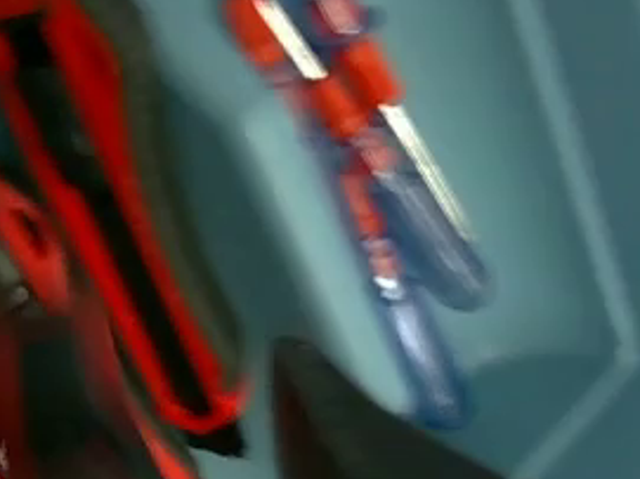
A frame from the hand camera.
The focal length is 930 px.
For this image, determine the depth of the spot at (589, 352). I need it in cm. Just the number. 34.0
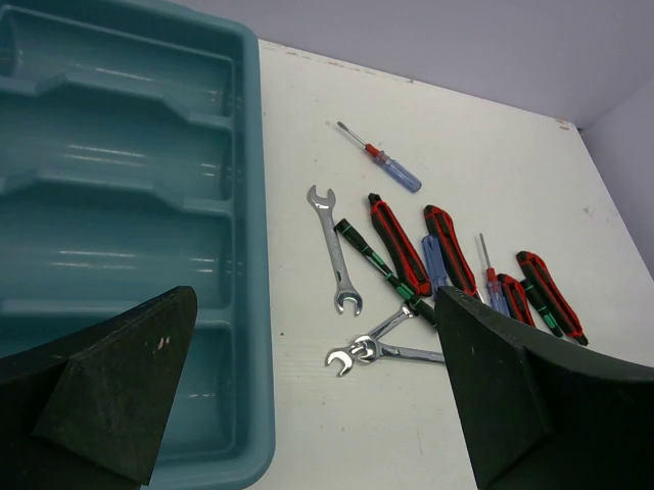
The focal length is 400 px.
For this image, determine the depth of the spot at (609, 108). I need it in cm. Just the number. 87.7
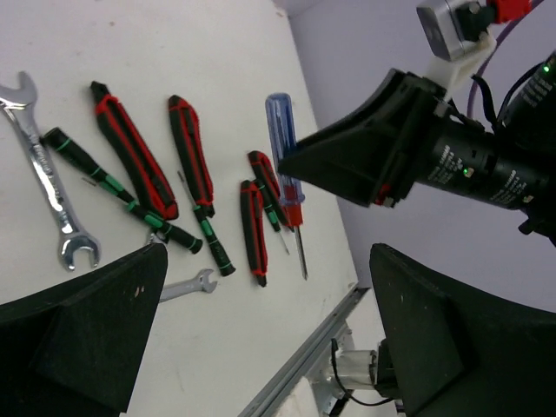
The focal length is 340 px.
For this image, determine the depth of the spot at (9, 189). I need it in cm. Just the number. 26.4
